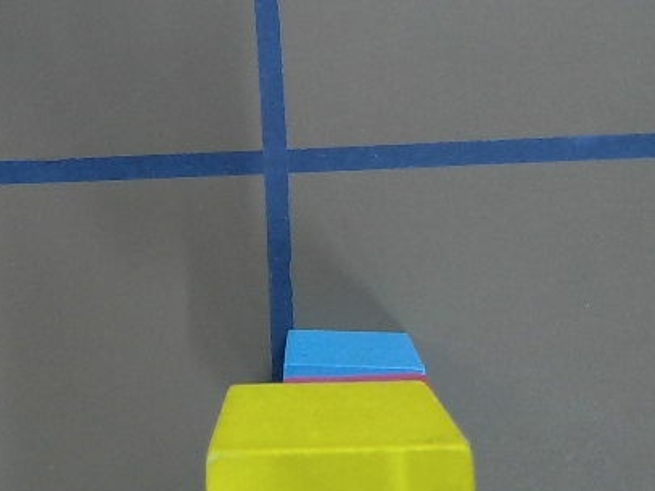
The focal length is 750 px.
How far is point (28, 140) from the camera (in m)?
0.32
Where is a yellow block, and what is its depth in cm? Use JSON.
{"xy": [343, 461], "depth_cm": 14.4}
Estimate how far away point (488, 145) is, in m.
0.31
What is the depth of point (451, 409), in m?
0.31
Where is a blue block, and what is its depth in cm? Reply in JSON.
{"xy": [353, 351], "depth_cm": 28.6}
